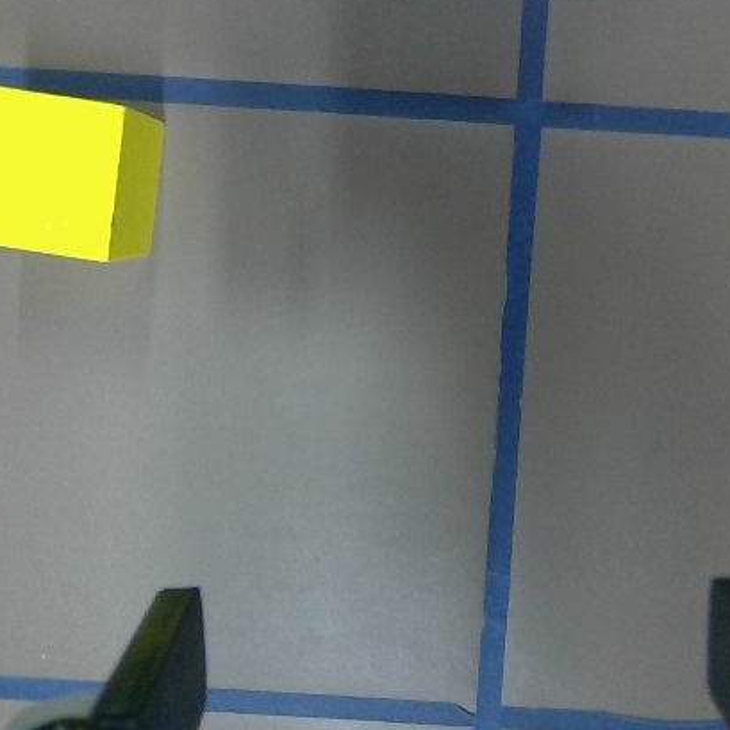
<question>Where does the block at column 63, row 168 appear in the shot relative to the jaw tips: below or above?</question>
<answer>above</answer>
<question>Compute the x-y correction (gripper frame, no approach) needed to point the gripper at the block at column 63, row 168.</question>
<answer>11.8 cm to the left, 8.9 cm up</answer>
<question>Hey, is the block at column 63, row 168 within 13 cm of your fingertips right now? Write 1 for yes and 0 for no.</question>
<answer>0</answer>
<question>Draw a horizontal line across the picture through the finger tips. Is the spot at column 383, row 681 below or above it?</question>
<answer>below</answer>
